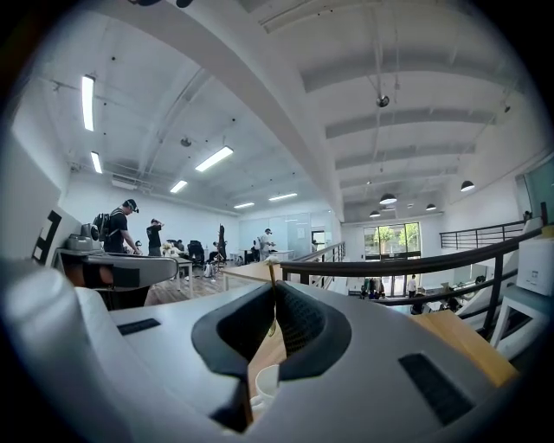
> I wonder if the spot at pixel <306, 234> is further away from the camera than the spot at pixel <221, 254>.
Yes.
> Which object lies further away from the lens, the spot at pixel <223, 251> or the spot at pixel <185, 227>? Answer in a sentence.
Comparing the spot at pixel <223, 251> with the spot at pixel <185, 227>, the object at greater depth is the spot at pixel <185, 227>.
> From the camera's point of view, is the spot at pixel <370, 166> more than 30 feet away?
No.
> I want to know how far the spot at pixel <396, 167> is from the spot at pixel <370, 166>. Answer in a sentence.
A straight line from the spot at pixel <396, 167> to the spot at pixel <370, 166> would be 3.4 feet long.
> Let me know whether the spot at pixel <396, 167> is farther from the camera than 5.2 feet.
Yes.
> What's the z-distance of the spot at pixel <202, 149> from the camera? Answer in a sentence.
The camera sees the spot at pixel <202, 149> at a depth of 10.3 feet.
